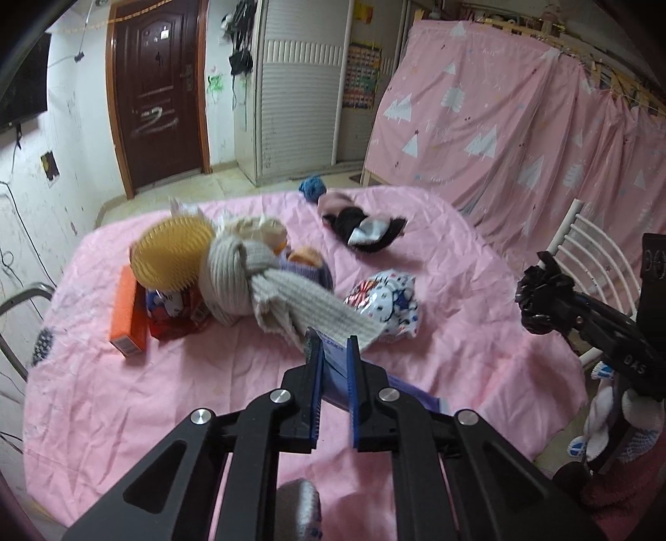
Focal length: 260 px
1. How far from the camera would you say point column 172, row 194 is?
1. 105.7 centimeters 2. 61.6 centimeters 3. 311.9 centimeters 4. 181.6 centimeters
4. 181.6 centimeters
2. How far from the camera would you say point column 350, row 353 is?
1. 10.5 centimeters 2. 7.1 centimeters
1. 10.5 centimeters
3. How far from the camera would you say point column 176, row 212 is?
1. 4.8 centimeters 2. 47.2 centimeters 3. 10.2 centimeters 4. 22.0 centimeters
4. 22.0 centimeters
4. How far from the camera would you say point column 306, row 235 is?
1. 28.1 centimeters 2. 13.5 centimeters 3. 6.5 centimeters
1. 28.1 centimeters
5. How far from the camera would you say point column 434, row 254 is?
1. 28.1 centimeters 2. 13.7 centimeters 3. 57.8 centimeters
1. 28.1 centimeters
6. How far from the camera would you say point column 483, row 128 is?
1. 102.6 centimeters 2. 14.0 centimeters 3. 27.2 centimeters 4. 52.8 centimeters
1. 102.6 centimeters
